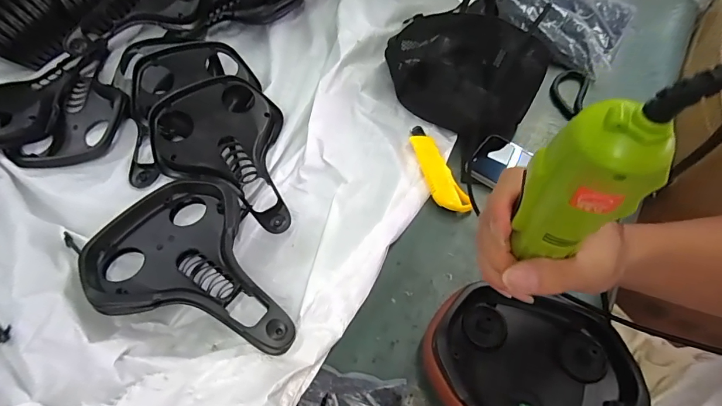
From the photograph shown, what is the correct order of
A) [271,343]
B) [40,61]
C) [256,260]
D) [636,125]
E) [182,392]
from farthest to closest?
[40,61] → [256,260] → [271,343] → [182,392] → [636,125]

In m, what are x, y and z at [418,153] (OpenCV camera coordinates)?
(0.080, -0.068, 0.549)

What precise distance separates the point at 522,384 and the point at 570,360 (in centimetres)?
5.1

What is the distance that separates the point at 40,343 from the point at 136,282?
9.7 cm

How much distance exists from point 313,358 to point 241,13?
0.524 m

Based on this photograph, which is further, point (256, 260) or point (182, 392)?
point (256, 260)

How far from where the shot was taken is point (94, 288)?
1.286 feet

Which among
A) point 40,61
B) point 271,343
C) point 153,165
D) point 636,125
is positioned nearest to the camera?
point 636,125

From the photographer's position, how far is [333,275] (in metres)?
0.458

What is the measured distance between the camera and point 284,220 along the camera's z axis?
48.6cm

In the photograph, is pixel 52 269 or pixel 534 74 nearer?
pixel 52 269

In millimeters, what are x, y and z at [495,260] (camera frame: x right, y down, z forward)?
(95, 40, 278)

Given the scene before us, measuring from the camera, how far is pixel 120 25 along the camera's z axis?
2.081 ft

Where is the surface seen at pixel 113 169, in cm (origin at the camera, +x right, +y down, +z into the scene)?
(-33.2, -4.5, 53.2)

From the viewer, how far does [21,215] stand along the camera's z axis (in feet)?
1.511

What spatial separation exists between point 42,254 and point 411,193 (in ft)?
1.422

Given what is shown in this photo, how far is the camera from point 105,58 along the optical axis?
0.651 m

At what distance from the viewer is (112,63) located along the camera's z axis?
634mm

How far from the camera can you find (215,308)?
408mm

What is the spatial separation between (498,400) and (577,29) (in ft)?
1.893

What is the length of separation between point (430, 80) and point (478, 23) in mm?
94

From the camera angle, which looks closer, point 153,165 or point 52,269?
point 52,269

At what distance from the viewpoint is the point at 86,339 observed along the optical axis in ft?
1.243
